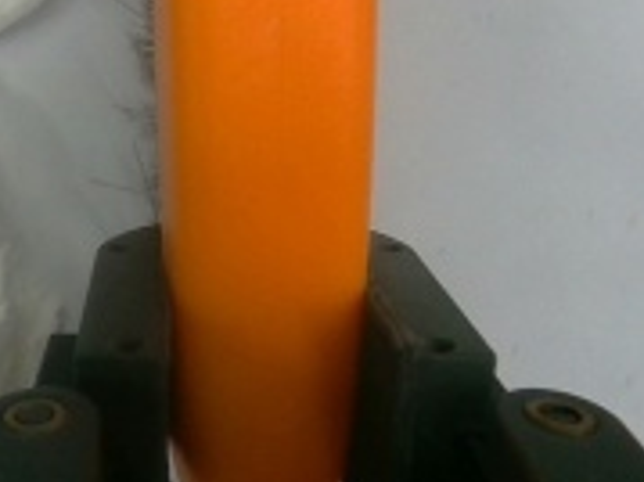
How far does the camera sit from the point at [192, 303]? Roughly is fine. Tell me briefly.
Approximately 9cm.
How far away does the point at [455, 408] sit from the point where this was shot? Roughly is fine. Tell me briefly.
Roughly 8cm from the viewpoint.
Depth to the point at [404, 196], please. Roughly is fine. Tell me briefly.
17cm from the camera.
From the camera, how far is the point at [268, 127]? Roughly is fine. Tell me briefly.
Depth: 8cm.
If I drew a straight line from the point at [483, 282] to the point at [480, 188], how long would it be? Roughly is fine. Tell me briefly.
Just about 2cm.
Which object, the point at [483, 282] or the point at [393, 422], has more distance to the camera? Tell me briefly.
It's the point at [483, 282].
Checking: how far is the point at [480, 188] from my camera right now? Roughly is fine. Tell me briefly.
Somewhere near 18cm.
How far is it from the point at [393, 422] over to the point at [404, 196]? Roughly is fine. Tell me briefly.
Around 10cm.
